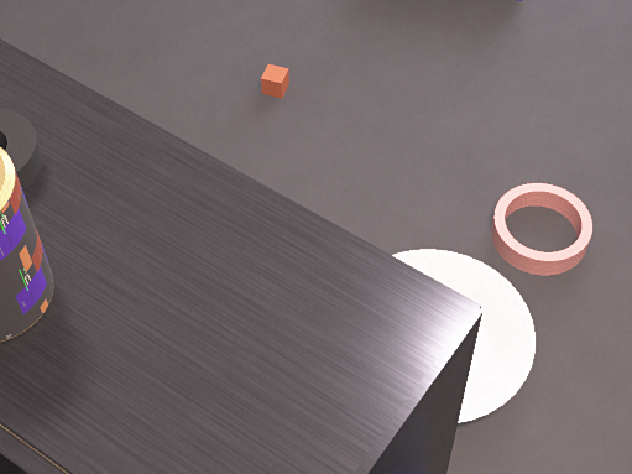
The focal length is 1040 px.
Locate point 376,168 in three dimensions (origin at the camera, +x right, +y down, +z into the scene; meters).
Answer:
(0.064, -0.071, 1.090)

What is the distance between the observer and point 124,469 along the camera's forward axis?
1.894 feet

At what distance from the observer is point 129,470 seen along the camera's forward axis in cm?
57.7

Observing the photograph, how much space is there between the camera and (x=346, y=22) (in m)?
1.224

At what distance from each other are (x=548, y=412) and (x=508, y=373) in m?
0.049

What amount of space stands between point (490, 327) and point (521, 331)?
3.0 cm

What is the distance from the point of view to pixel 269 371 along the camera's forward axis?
2.010 feet

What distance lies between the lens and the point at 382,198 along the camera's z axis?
3.498 feet

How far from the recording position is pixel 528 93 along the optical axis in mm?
1155

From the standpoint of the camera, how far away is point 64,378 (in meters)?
0.611

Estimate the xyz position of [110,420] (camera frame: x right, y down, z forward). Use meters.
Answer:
(-0.115, 0.103, 0.595)

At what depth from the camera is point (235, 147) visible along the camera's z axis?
1108 mm

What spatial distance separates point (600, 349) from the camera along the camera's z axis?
3.144 feet

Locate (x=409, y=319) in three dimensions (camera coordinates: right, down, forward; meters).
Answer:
(0.057, 0.050, 0.633)

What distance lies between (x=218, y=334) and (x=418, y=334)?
0.120 metres
